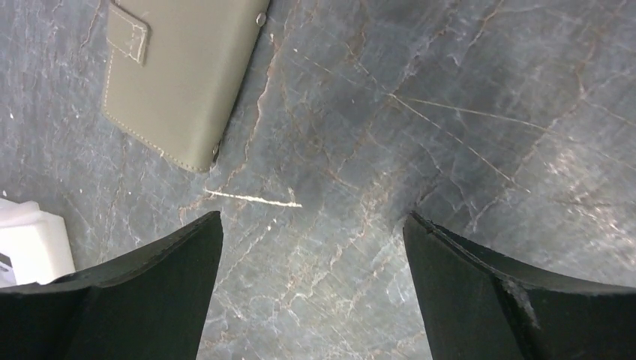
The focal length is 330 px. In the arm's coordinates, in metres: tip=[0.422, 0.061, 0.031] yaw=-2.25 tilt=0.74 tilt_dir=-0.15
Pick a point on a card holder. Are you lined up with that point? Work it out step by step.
Card holder: at (181, 41)
Where the gripper would land if lowered vertically: (331, 203)
Error right in the picture ≈ -0.068 m
Error up in the picture ≈ 0.079 m
Picture right, in the arm's axes = (cos(yaw), sin(yaw)) = (cos(-2.25), sin(-2.25)) = (-0.628, -0.778)
Picture up, in the arm's axes = (-sin(yaw), cos(yaw)) = (0.778, -0.628)
Move = error right × picture right + error up × picture up = -0.068 × (-0.628, -0.778) + 0.079 × (0.778, -0.628) = (0.104, 0.003) m
Target = tip + move = (0.422, 0.061) + (0.104, 0.003) = (0.526, 0.064) m
Length of the move = √(0.104² + 0.003²) = 0.104 m
Lined up (within 0.02 m)? 0.104 ≥ 0.02, so no
